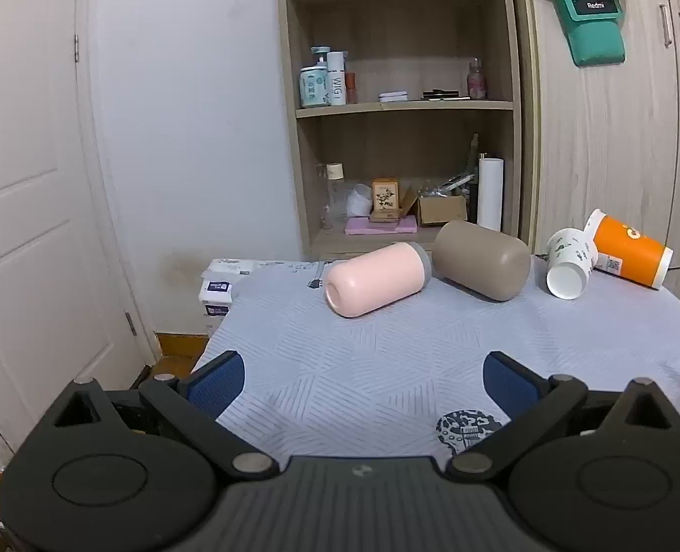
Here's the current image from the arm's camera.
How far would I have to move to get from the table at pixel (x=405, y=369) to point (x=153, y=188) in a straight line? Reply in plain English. I'd say 123.8 centimetres.
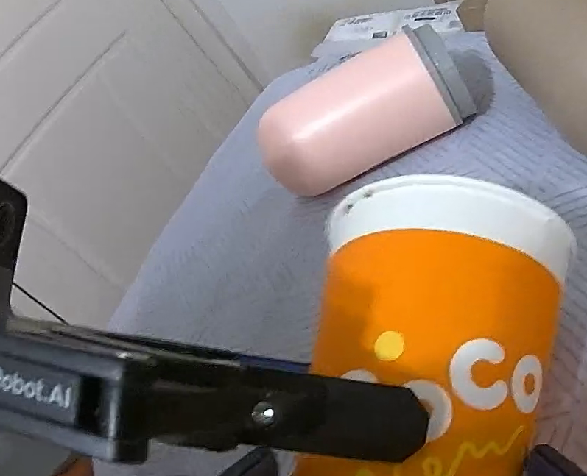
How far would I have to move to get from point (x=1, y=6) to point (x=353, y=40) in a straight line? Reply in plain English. I'd say 80.5 centimetres.
